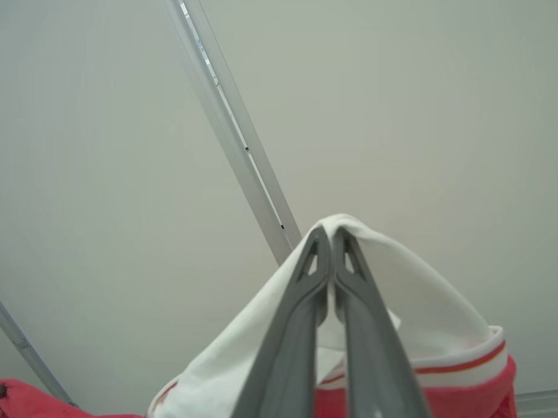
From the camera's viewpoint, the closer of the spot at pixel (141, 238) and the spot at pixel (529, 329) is the spot at pixel (529, 329).
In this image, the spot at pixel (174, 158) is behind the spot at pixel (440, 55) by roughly 23.4 centimetres.
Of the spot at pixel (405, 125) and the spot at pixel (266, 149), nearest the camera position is the spot at pixel (405, 125).
